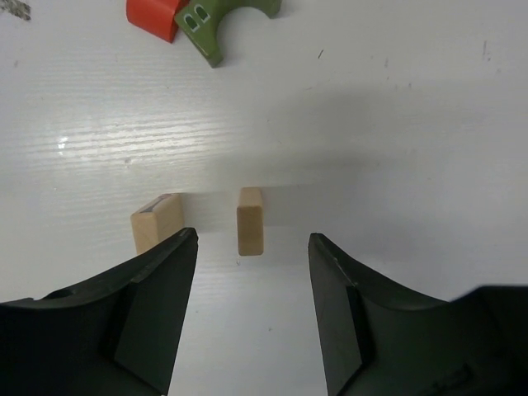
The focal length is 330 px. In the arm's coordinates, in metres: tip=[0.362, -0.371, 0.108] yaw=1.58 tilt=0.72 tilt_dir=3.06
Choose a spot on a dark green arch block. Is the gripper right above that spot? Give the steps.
Dark green arch block: at (205, 31)
Spot straight below the gripper: (248, 221)
Gap right in the image ≈ -0.025 m
Gap up in the image ≈ 0.107 m
Image right, in the arm's axes = (cos(yaw), sin(yaw)) = (cos(1.58), sin(1.58)) = (-0.009, 1.000)
Image up, in the arm's axes = (-sin(yaw), cos(yaw)) = (-1.000, -0.009)
Move = gap right · image right + gap up · image up = -0.025 · (-0.009, 1.000) + 0.107 · (-1.000, -0.009) = (-0.107, -0.026) m
Goal = tip + move = (0.362, -0.371) + (-0.107, -0.026) = (0.255, -0.397) m
Distance to move = √((-0.107)² + (-0.026)²) = 0.110 m
Lined up (within 0.02 m)? 0.110 ≥ 0.02, so no
